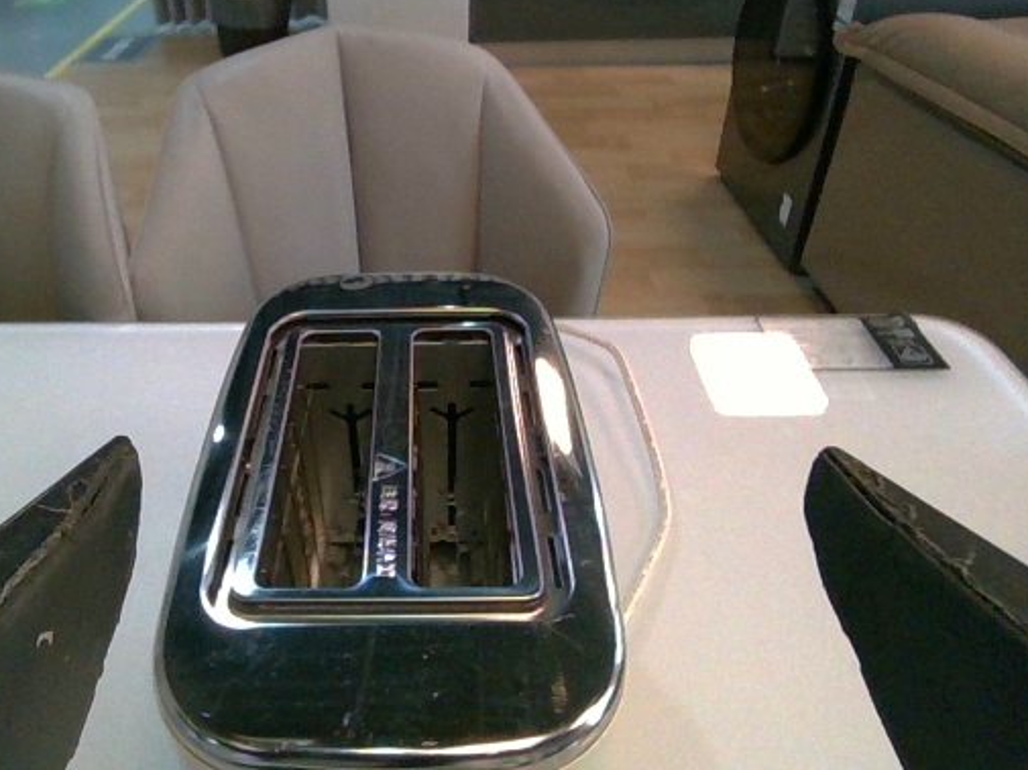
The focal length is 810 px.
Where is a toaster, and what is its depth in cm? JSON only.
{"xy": [383, 701], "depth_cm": 23.1}
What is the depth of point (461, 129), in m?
0.899
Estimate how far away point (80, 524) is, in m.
0.082
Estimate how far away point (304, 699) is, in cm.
23.3
